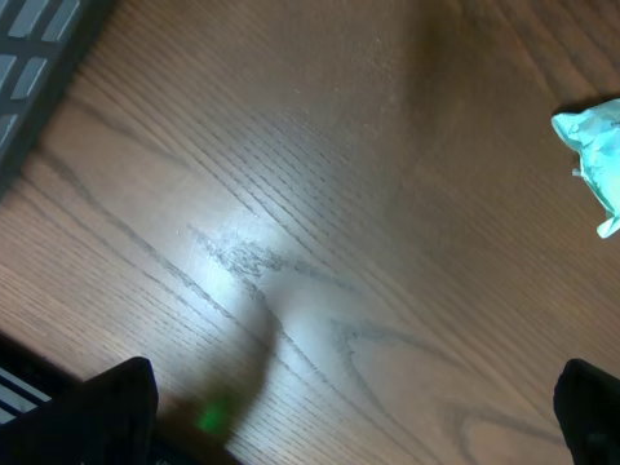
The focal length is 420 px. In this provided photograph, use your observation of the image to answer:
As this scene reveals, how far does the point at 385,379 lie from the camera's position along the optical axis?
0.319m

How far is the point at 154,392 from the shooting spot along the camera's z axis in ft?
0.333

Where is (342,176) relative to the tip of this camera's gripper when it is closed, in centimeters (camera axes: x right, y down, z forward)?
(1.3, -7.2, 18.6)

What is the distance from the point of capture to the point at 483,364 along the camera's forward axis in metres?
0.306

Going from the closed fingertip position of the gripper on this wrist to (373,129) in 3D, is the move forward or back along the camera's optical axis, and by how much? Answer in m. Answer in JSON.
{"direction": "forward", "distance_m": 0.176}

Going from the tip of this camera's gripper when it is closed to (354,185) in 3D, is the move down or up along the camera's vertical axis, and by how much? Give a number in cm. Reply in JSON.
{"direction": "up", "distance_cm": 6.6}

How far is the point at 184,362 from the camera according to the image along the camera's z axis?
1.100 ft

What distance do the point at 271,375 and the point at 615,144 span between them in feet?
0.926

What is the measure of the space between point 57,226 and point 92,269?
0.124 feet

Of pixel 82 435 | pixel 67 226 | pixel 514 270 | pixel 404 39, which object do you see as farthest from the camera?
pixel 67 226

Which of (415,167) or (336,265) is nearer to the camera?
(415,167)

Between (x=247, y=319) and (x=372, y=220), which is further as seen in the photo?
(x=247, y=319)

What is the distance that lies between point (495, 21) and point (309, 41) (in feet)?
0.376

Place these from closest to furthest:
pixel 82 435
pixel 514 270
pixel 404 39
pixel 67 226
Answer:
pixel 82 435 → pixel 404 39 → pixel 514 270 → pixel 67 226

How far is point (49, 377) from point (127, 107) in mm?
223

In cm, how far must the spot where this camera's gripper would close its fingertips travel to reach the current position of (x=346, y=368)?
23.7

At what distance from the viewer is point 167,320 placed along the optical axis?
327 mm

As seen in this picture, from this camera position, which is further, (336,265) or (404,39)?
(336,265)

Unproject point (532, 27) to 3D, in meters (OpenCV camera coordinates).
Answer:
(0.136, -0.125, 0.242)

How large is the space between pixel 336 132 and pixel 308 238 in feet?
0.246

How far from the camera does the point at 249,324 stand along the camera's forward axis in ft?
1.048

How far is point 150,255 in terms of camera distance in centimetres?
31.4

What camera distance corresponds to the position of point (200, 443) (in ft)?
1.166

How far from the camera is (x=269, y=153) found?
0.283 metres

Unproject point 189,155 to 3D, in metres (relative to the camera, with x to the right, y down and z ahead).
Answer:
(-0.080, -0.051, 0.290)

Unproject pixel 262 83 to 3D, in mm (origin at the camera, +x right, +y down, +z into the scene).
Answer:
(-29, -95, 272)

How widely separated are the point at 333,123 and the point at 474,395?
0.232m
